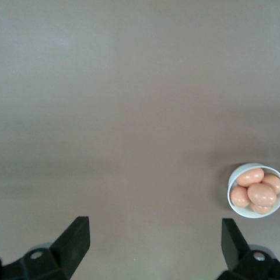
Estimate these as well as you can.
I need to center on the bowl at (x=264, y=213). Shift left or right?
Right
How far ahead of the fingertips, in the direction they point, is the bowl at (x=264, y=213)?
~28.6 centimetres
